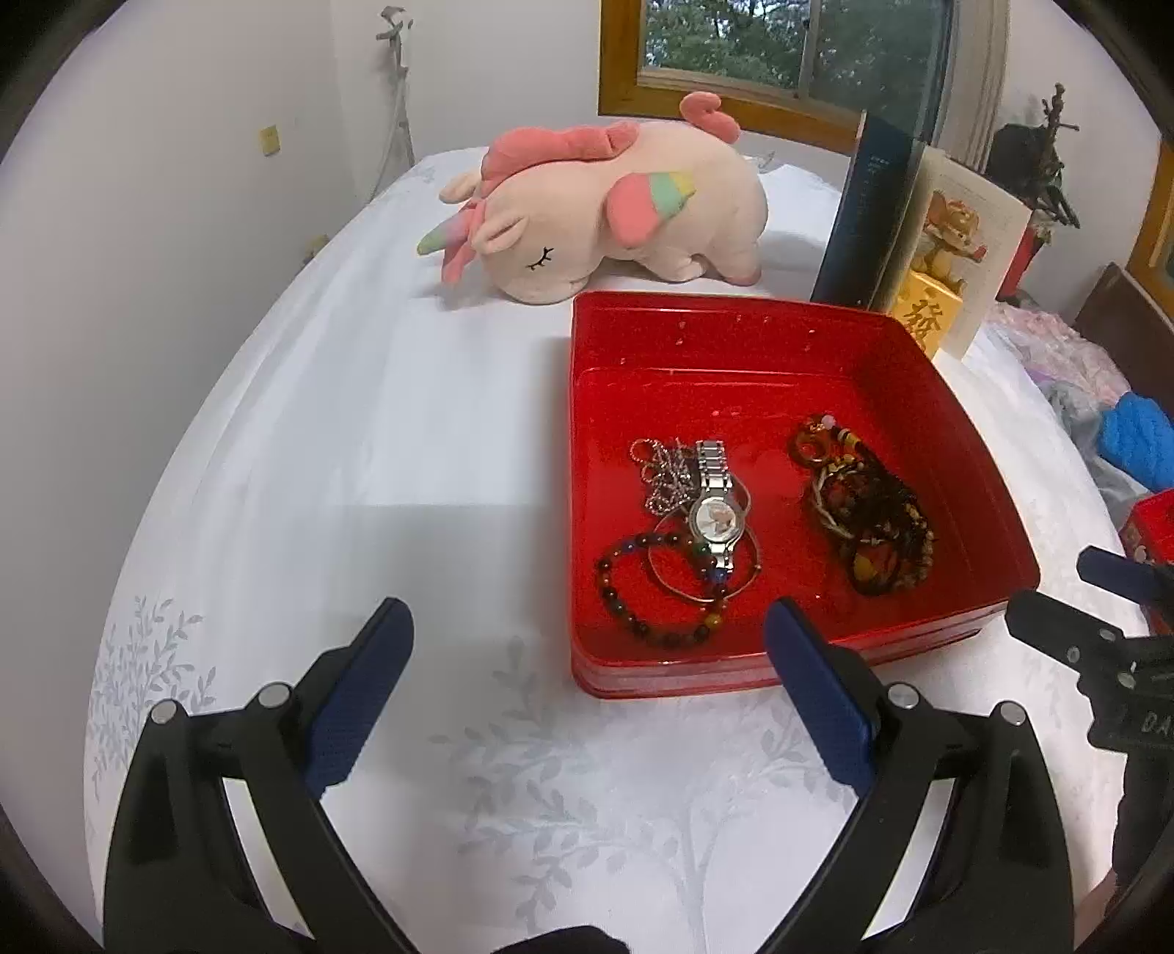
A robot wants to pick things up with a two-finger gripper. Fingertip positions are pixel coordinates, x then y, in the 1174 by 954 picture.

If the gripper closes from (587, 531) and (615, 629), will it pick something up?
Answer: No

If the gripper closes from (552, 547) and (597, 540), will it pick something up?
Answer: Yes

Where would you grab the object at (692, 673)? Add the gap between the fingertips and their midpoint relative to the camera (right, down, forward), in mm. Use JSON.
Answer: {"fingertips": [[538, 553], [608, 520]], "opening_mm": 36, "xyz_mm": [-7, 24, 203]}

